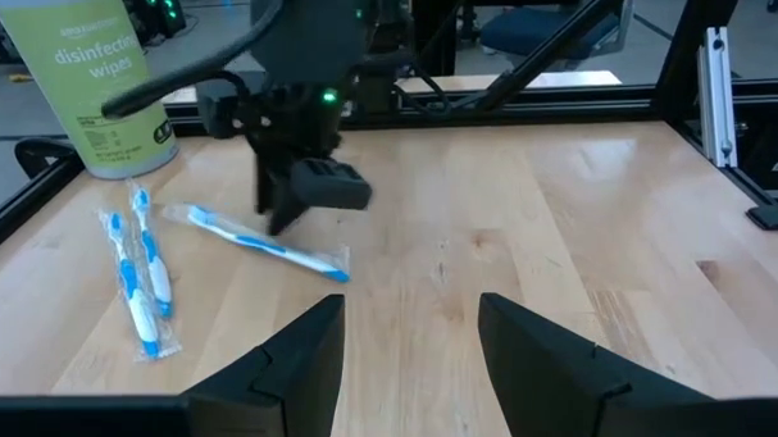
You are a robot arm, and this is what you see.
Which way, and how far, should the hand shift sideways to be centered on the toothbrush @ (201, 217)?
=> Left 17.8 cm
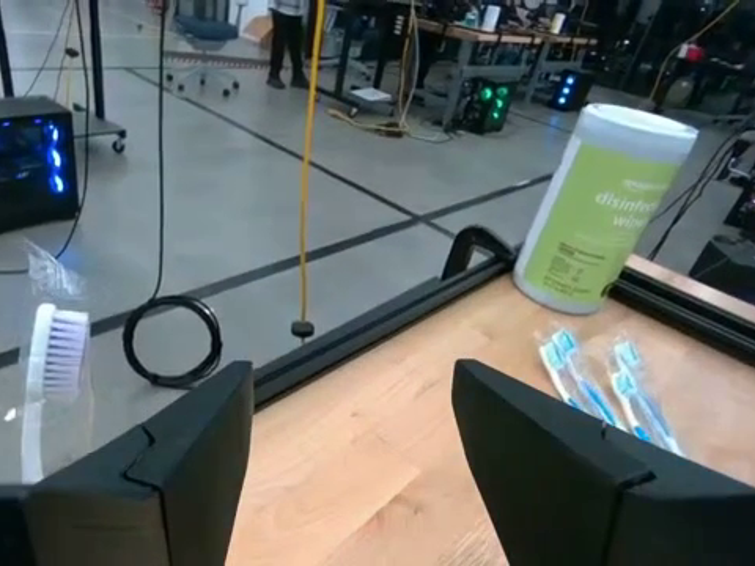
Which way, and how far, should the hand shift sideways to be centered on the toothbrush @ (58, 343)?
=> Left 8.7 cm
